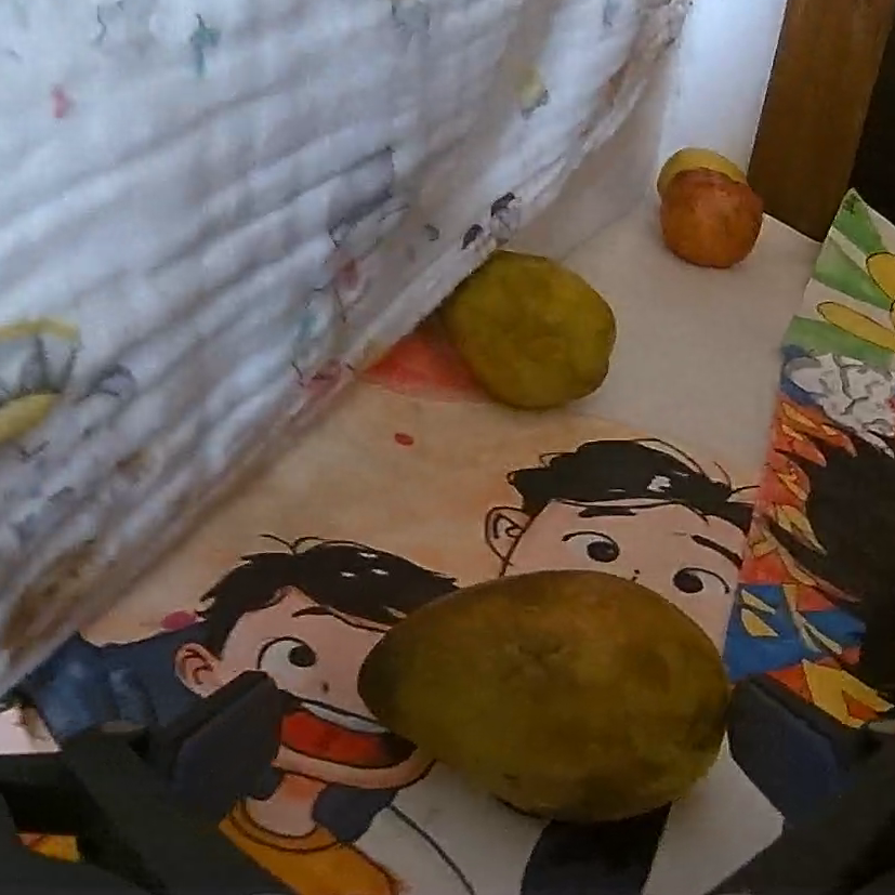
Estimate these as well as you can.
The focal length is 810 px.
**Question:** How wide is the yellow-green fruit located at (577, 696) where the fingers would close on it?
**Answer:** 2.5 inches

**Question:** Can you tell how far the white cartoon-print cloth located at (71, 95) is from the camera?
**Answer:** 3.6 inches

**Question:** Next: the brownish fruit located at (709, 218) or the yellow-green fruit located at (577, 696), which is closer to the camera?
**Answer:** The yellow-green fruit

